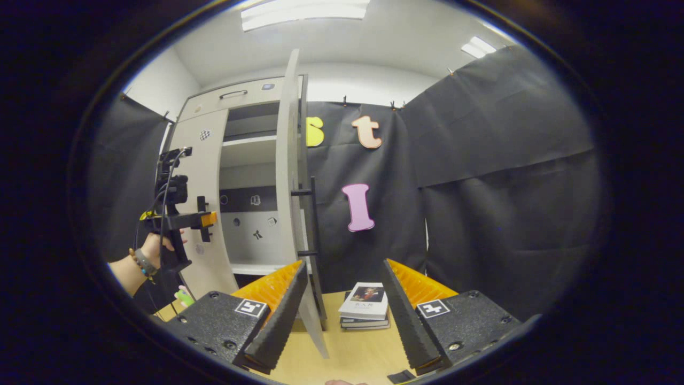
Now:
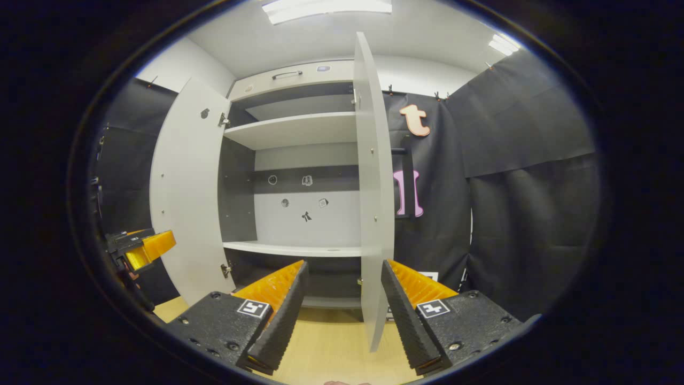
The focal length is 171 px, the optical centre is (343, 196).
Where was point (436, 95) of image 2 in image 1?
[391, 104]
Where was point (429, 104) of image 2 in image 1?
[383, 114]
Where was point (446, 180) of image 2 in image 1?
[397, 191]
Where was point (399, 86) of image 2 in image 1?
[354, 97]
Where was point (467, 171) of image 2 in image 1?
[420, 181]
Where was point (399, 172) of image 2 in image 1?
[348, 186]
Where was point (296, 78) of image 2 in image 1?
[241, 98]
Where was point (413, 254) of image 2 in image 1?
[367, 265]
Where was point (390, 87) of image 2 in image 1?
[344, 98]
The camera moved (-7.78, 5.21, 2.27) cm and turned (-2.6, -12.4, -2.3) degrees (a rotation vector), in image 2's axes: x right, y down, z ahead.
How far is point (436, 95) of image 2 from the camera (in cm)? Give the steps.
In image 1: (391, 104)
Lens distortion: too large to triangulate
Estimated depth ≈ 98.8 cm
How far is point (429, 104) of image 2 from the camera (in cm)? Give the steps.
In image 1: (383, 114)
Lens distortion: too large to triangulate
Estimated depth ≈ 98.4 cm
